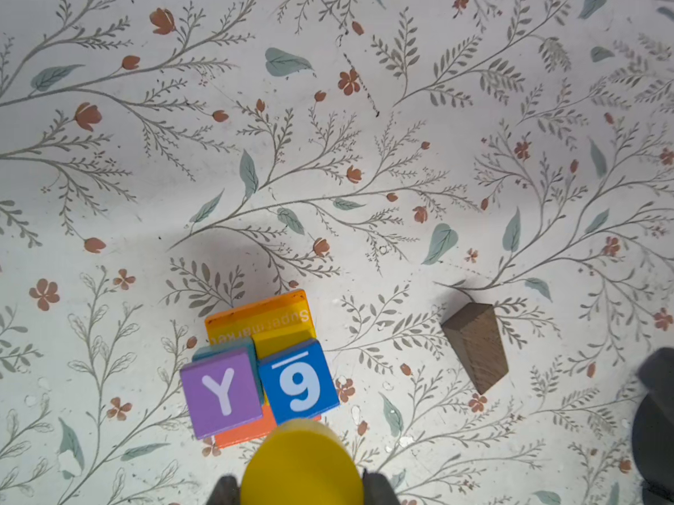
Query: How far is it from the blue cube at [299, 381] over to the purple cube at [222, 394] (millimetres)? Number only.
Result: 34
Query: What depth would a depth sensor at the camera report for the yellow cylinder at [301, 503] (millimetres)? Number only.
Result: 84
Query: Give an estimate of the distance between the yellow cylinder at [301, 503] and the surface at [316, 118]. [millimetres] Number only.
Result: 233
Query: Are the camera and the surface at [350, 175] separated by more than 160 millimeters? Yes or no?
Result: yes
Query: What is the depth value of the blue cube at [299, 381] (millimetres)? Number only.
Result: 164
